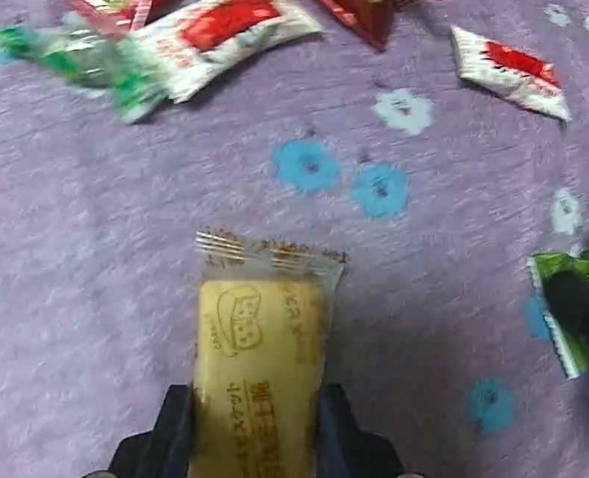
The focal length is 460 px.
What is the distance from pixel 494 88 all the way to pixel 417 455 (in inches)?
6.76

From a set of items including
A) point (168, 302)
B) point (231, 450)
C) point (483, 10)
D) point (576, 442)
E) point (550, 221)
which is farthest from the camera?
point (483, 10)

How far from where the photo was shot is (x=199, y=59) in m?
0.157

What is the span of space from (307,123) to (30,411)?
0.138 metres

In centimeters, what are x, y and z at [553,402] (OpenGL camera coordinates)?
(11.1, -6.5, -16.2)

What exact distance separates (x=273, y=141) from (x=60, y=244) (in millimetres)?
82

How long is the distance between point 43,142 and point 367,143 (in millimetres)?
120

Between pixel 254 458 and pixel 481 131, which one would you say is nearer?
pixel 254 458

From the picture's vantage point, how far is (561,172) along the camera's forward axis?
0.205 metres

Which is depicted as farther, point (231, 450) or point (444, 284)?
point (444, 284)

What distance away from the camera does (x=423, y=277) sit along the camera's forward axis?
0.163 metres

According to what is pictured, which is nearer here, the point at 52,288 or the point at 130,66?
the point at 52,288

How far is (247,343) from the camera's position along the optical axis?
0.118m

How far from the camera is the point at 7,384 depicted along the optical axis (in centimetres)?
11.2

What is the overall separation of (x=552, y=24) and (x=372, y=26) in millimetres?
157

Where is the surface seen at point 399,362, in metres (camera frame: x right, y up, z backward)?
(0.036, -0.041, -0.149)

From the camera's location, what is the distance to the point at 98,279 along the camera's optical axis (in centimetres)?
13.1

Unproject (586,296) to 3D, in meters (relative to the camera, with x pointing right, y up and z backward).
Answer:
(0.110, -0.018, -0.146)

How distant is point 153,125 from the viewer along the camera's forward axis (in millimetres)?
153

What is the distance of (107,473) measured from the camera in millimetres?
72

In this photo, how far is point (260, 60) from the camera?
175 mm

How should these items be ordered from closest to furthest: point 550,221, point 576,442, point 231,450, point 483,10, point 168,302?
point 231,450 < point 168,302 < point 576,442 < point 550,221 < point 483,10

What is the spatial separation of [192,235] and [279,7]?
0.105 metres
